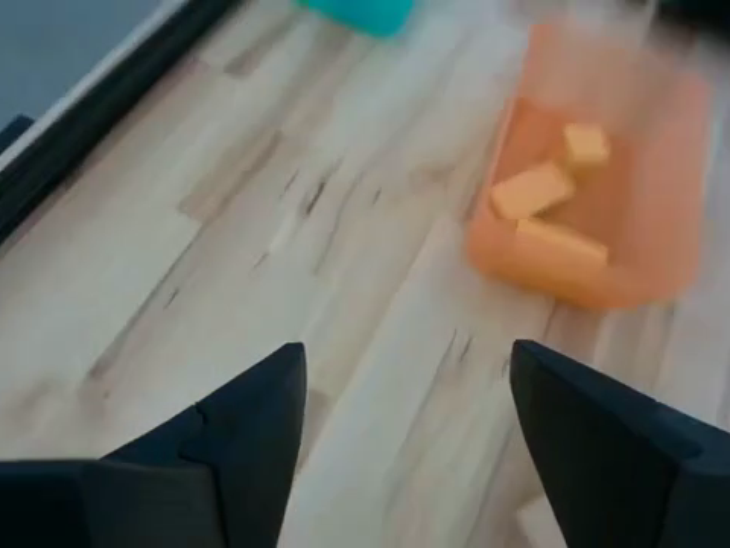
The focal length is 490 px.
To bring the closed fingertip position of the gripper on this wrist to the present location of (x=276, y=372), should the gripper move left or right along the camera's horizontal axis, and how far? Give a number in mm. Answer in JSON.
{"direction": "left", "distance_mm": 26}

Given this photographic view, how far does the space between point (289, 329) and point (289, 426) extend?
0.22m

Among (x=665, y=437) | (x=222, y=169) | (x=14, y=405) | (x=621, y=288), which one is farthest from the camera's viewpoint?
(x=222, y=169)

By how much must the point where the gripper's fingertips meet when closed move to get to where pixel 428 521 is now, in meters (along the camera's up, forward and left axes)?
(-0.117, 0.162, -0.026)

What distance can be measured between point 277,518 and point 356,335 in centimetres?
22.4

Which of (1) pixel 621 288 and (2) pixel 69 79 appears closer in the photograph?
(1) pixel 621 288

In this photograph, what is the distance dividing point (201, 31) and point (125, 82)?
79 millimetres

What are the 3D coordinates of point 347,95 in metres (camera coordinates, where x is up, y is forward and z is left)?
(0.138, 0.382, 0.014)

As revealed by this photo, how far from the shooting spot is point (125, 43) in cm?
35.9

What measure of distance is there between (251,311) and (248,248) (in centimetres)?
4.3

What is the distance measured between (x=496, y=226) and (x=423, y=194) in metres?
0.06

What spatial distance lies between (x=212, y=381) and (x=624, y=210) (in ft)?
1.04

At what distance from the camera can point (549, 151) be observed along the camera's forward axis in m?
0.38

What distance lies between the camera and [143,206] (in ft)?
1.06

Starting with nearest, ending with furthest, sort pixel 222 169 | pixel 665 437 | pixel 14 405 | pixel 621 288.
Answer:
pixel 665 437 < pixel 14 405 < pixel 621 288 < pixel 222 169

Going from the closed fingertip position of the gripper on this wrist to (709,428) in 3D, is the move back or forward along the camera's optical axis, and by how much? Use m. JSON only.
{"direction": "back", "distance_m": 0.043}

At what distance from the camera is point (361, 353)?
0.30 meters

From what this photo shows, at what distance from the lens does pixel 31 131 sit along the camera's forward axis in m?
0.32

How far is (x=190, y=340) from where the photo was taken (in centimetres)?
29.4

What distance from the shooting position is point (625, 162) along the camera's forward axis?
38.9 cm

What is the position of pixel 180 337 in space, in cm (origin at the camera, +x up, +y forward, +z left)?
(-3.8, 29.4, 11.1)

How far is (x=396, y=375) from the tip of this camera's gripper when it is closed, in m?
0.20

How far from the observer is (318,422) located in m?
0.28

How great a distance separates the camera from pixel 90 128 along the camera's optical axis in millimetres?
331

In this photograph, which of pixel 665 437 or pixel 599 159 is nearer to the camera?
pixel 665 437

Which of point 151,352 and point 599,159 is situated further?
point 599,159

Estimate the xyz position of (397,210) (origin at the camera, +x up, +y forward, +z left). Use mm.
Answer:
(44, 347, -23)
